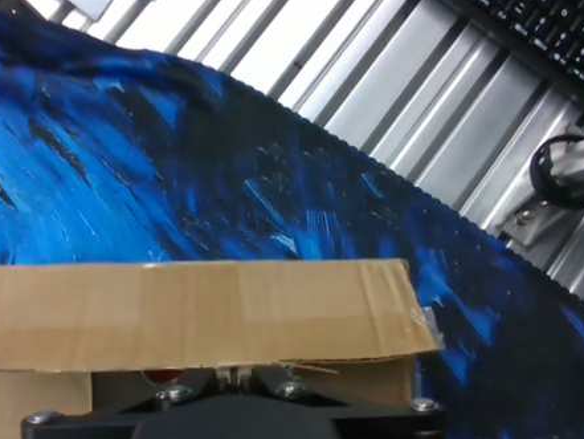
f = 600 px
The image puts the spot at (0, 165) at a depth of 15.8 inches.
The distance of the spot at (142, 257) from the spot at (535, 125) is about 12.1 inches.
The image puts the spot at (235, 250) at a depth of 16.6 inches.
